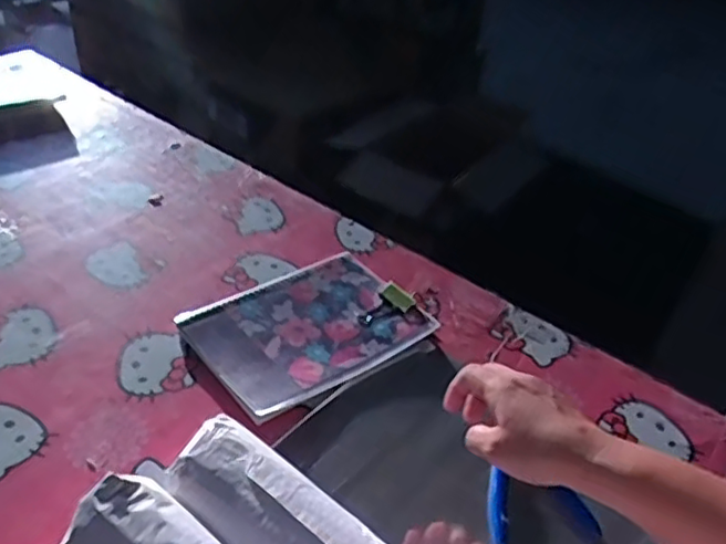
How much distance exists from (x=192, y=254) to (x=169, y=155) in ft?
0.768

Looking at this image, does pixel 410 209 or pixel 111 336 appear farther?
pixel 410 209

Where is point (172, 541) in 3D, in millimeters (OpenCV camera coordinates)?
(-121, 171, 440)

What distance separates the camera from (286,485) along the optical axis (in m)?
0.488

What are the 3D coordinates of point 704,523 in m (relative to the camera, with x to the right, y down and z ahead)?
(0.189, 0.140, 0.384)

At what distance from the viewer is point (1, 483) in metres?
0.538

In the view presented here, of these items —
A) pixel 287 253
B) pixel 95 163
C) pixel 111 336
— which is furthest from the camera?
pixel 95 163

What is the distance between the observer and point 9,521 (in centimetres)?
51.3

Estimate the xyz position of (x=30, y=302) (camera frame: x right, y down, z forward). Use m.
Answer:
(-0.340, 0.031, 0.707)

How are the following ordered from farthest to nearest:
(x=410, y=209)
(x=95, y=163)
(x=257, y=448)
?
(x=410, y=209) > (x=95, y=163) > (x=257, y=448)

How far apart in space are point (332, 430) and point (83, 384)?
229 millimetres

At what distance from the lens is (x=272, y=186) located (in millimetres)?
925

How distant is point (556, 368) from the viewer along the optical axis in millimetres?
700

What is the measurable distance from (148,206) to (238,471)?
1.539 feet

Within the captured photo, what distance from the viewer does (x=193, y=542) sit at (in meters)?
0.443

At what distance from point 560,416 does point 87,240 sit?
0.578 m

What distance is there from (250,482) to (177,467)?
5.8cm

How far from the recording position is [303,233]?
850 mm

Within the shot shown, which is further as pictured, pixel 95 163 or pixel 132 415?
pixel 95 163

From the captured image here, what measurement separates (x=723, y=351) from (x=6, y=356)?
138.8 centimetres

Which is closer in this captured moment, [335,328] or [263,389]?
[263,389]

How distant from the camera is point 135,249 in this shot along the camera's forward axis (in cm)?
79.1

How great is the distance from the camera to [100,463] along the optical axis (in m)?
0.561
